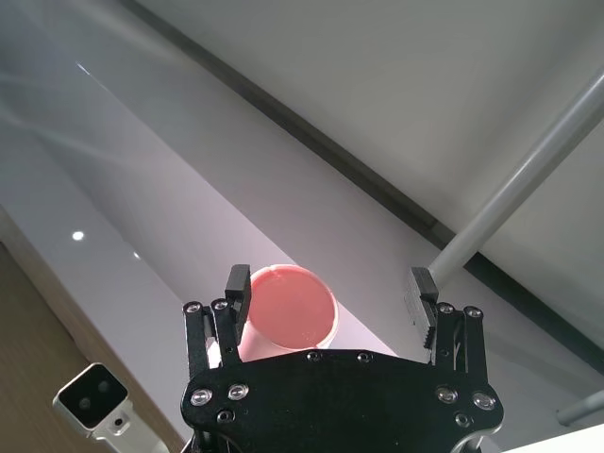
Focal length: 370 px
From this vantage point, how far off is the point at (x=123, y=323)? Round it.

about 109 centimeters

From this vantage point, how far off is the point at (x=77, y=226)? Round it.

about 128 centimeters

From this vantage point, how far off is the point at (x=521, y=243)? Round it.

about 81 centimeters

